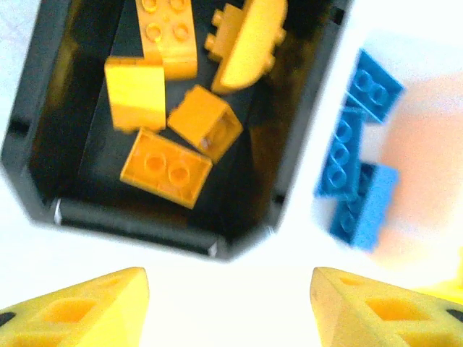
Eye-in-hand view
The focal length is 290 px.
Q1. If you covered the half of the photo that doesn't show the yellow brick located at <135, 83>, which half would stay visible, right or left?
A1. left

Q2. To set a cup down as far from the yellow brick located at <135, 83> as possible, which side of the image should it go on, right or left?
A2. right

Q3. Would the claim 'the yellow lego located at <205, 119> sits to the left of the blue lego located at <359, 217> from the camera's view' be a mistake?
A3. no

